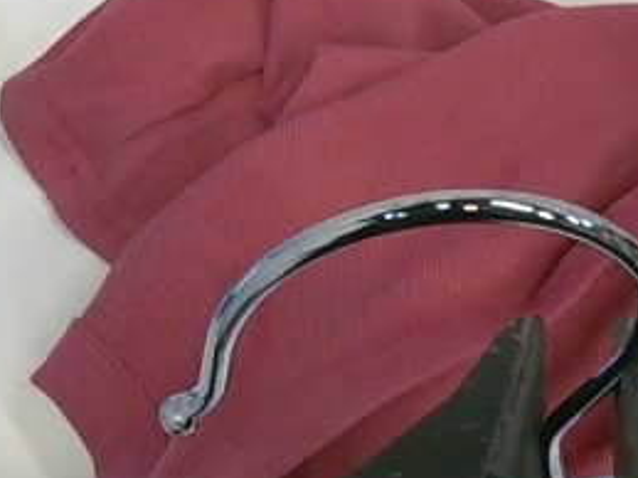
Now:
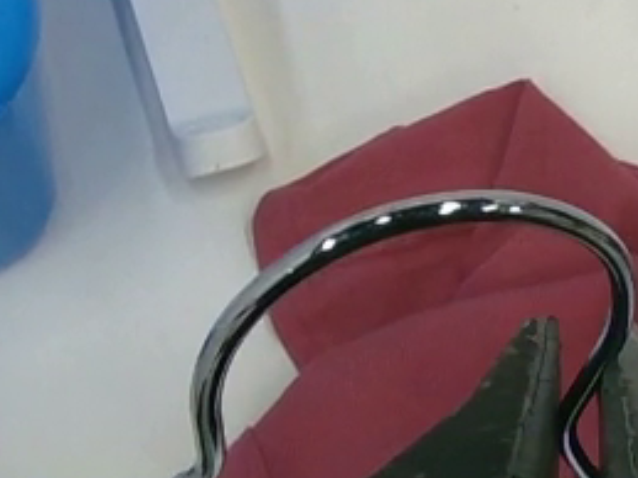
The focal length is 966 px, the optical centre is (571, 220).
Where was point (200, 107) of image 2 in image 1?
out of view
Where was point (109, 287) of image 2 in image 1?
out of view
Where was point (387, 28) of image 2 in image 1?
out of view
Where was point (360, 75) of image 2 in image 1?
out of view
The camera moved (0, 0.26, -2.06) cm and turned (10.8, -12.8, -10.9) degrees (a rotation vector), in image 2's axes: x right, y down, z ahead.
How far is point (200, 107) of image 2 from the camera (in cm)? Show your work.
In image 1: out of view, so can't triangulate
Depth ≈ 33.8 cm
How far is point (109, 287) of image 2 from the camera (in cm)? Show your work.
In image 1: out of view, so can't triangulate
Depth ≈ 32.7 cm
